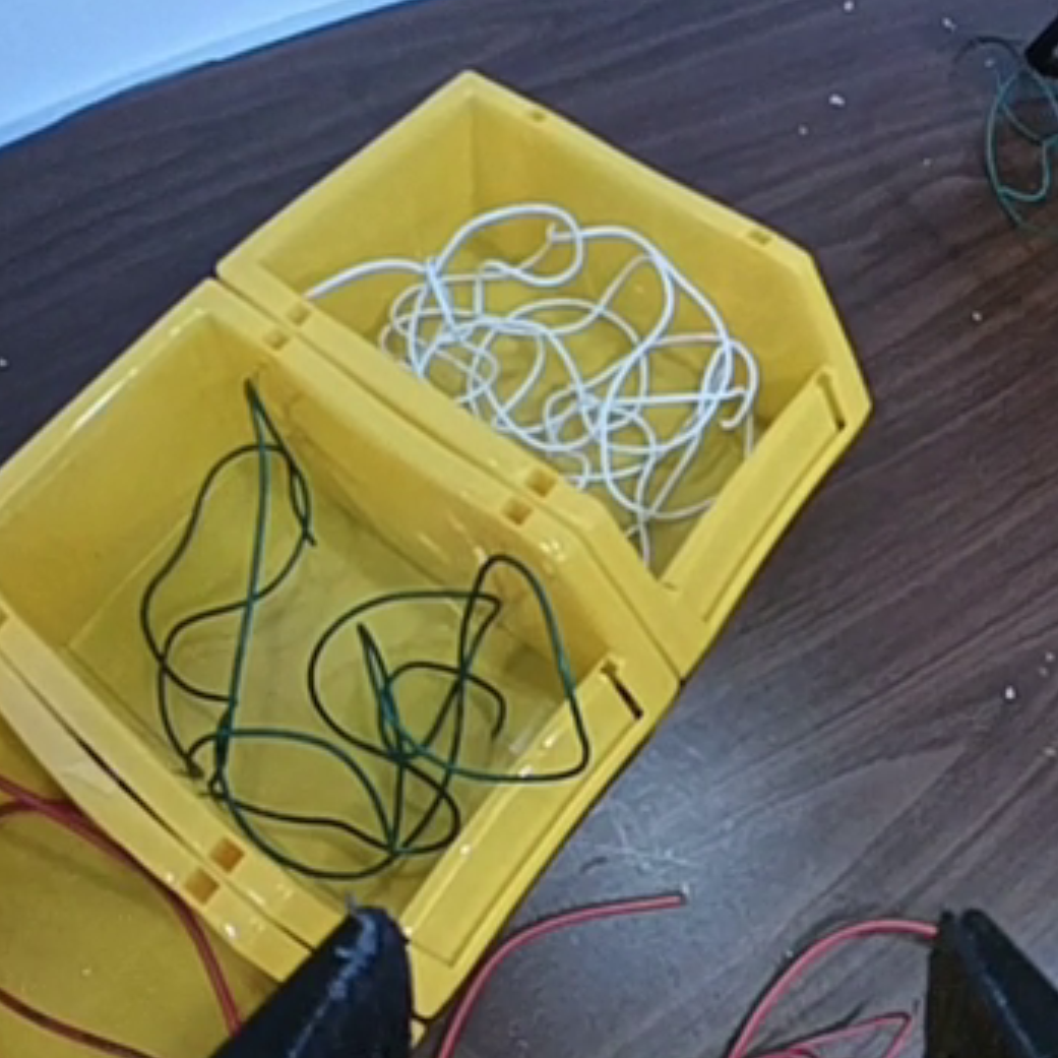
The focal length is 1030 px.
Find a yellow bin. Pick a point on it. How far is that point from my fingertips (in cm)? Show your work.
Where the fingertips would meet: pixel (666, 965), depth ≈ 9.3 cm
Yellow bin: pixel (480, 150), depth ≈ 35.6 cm
Forward = object depth − fingertip depth = 35.6 − 9.3 = 26.3 cm
Right of the fingertips ≈ -6.4 cm
Down from the fingertips ≈ -15.4 cm
Distance = √(forward² + right² + down²) = √(26.3² + (-6.4)² + (-15.4)²) = 31.1 cm
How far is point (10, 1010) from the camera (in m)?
0.234
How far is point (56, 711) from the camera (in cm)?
21.5
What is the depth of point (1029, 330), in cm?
41.6
